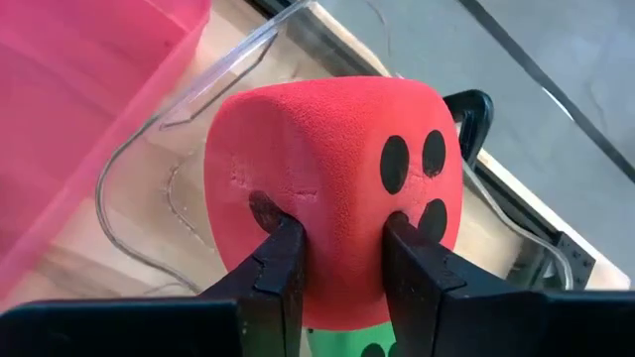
Please tell me whether the red die at (x=332, y=188) or the surface at (x=596, y=213) is farther from the camera.
surface at (x=596, y=213)
Answer this for the image: the surface at (x=371, y=287) closer to the camera than the surface at (x=180, y=52)? (yes/no)
yes
Looking at this photo, would you say the surface at (x=578, y=265) is nearer to the camera than the surface at (x=498, y=77)? (yes/no)
yes
What's the camera depth reading for the surface at (x=444, y=265) in centimeters?
7.1
What's the depth to the surface at (x=67, y=242) in centimeters?
21.1
Distance between the red die at (x=332, y=188) and the surface at (x=444, y=265) please
Use centimeters.
3.2
What's the as-the-crow-flies distance from the surface at (x=498, y=77) to the surface at (x=596, y=213) in centimeters?
88.0
